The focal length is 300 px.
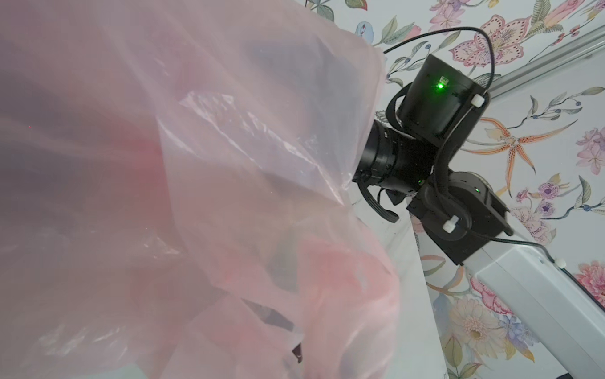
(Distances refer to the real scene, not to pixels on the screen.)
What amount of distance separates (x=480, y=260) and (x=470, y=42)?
531 mm

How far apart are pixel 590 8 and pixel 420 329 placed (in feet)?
2.290

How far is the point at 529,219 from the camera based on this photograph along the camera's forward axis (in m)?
0.647

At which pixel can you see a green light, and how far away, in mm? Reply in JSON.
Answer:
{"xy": [439, 85], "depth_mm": 247}

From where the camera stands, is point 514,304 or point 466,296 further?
point 466,296

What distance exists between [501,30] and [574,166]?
0.324 metres

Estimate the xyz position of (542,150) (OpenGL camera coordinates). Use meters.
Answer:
(0.567, 0.085, -0.650)

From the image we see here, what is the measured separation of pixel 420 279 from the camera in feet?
2.256

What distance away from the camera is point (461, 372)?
0.695 m

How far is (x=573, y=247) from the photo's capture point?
23.06 inches

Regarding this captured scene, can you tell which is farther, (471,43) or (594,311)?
(471,43)

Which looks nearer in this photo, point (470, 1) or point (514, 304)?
point (514, 304)

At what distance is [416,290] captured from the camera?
659 millimetres

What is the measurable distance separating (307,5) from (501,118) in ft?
1.826

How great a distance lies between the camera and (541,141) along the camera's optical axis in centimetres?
65.4

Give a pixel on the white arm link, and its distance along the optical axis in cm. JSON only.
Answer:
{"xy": [559, 306], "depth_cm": 23.5}

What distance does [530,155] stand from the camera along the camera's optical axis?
66.6 centimetres

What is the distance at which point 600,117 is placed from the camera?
23.10 inches

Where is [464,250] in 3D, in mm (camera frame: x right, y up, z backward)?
(151, -53, -261)
